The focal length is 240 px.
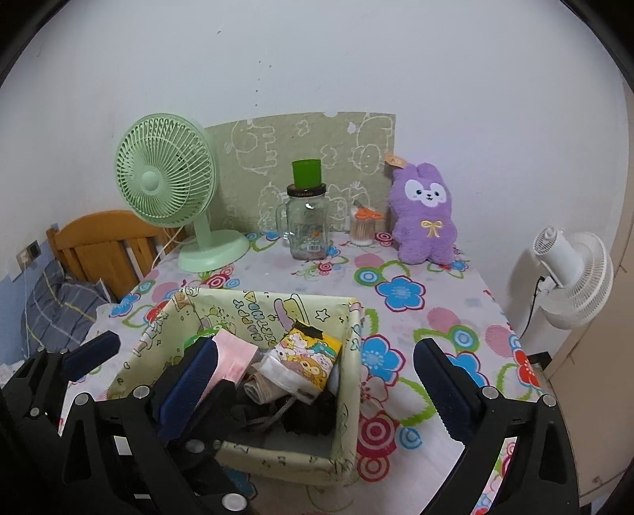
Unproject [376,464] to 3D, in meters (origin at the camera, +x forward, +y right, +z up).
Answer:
(0.166, 0.056, -0.176)

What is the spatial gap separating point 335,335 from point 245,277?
25.5cm

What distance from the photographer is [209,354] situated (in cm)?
9.8

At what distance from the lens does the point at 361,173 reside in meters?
0.508

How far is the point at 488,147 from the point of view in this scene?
420 millimetres

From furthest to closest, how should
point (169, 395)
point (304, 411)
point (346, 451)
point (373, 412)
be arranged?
point (373, 412)
point (304, 411)
point (346, 451)
point (169, 395)

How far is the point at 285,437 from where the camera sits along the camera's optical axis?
19.0 centimetres

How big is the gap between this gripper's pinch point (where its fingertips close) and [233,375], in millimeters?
91

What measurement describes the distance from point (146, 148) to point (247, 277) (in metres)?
0.298

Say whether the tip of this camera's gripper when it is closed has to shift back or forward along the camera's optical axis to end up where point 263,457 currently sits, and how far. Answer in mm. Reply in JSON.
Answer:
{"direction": "back", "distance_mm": 24}

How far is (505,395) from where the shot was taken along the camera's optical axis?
7.63 inches

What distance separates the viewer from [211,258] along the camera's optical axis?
466 mm

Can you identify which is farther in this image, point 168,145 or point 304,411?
point 168,145

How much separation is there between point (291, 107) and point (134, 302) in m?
0.516

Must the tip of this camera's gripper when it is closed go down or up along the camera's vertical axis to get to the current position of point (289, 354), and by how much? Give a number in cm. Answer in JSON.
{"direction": "down", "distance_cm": 2.9}

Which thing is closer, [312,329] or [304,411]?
[304,411]

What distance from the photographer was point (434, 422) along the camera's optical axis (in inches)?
7.57

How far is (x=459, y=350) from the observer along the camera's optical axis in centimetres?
26.6

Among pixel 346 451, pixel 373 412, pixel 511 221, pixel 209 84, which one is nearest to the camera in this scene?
pixel 346 451

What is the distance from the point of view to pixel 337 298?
0.726 feet

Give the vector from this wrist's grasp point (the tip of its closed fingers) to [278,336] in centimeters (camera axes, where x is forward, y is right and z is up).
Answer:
(12.0, -4.0, -3.1)

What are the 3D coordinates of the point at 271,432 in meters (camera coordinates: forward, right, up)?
(0.195, -0.042, -0.154)

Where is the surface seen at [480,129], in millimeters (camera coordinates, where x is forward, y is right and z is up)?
(402, 386, 332)

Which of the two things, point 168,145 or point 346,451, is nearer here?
point 346,451

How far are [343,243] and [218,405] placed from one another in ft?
1.505

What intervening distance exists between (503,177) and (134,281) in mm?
1221

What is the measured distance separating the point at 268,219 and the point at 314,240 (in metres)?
0.200
